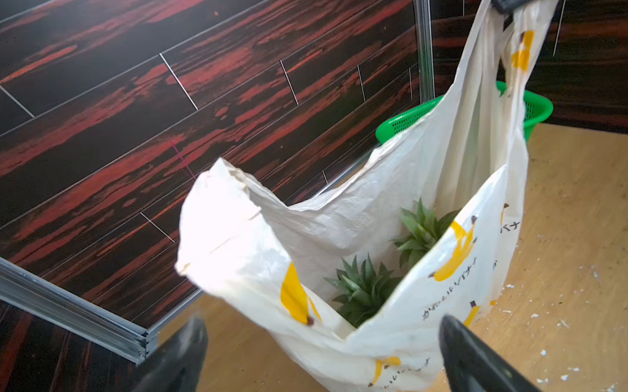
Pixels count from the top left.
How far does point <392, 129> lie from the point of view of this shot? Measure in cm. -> 74
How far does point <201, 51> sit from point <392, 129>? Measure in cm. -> 55
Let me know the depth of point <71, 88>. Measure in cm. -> 41
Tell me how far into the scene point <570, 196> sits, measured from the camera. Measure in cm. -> 47
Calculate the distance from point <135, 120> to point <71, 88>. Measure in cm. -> 9
